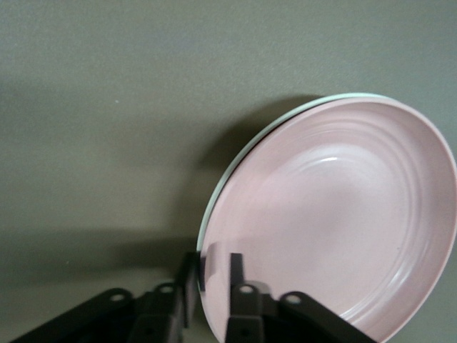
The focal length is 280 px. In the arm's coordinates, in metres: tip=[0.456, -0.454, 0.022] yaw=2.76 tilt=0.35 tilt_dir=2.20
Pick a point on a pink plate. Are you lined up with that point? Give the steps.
Pink plate: pixel (335, 205)
Going straight down, the gripper lands at: (212, 276)
Gap right in the picture: about 0.090 m
Gap up in the picture: about 0.031 m
Picture right, in the arm's axes = (cos(yaw), sin(yaw)) = (cos(2.76), sin(2.76)) = (-0.928, 0.372)
Picture up, in the arm's axes = (-sin(yaw), cos(yaw)) = (-0.372, -0.928)
Move = gap right * picture right + gap up * picture up = 0.090 * (-0.928, 0.372) + 0.031 * (-0.372, -0.928) = (-0.095, 0.005) m
Target = tip + move = (0.456, -0.454) + (-0.095, 0.005) = (0.361, -0.449) m
Length of the move = sqrt((-0.095)^2 + 0.005^2) = 0.095 m
Lined up (within 0.02 m)? 0.095 >= 0.02, so no
